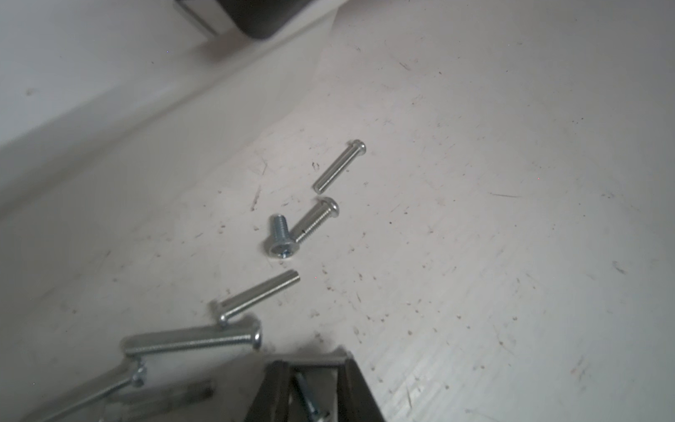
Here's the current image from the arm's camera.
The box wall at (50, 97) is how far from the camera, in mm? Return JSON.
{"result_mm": 105}

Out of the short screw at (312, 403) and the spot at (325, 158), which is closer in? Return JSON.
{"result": "short screw at (312, 403)"}

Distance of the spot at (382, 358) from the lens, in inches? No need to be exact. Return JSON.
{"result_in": 4}

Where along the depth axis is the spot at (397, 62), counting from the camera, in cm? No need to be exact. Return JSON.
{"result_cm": 17}

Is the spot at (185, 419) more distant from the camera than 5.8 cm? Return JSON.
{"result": true}

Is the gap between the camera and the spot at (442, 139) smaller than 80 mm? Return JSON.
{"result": false}

